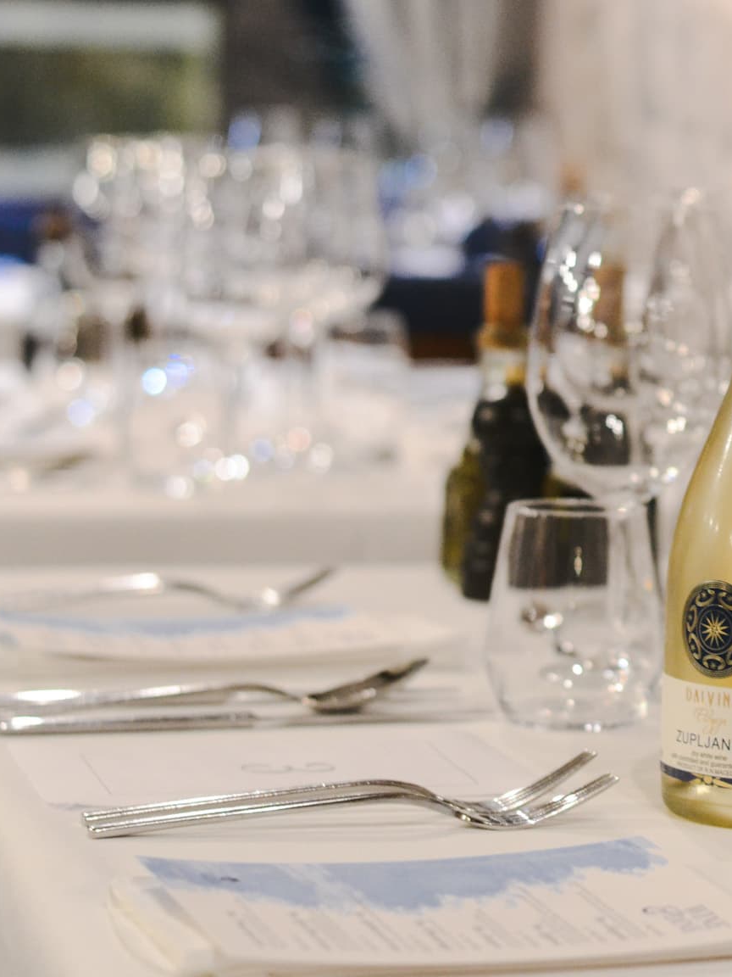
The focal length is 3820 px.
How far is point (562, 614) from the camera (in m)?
1.563
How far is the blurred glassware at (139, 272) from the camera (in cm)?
333.2
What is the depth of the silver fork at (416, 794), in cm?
137.7
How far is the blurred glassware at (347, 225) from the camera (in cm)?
246.6
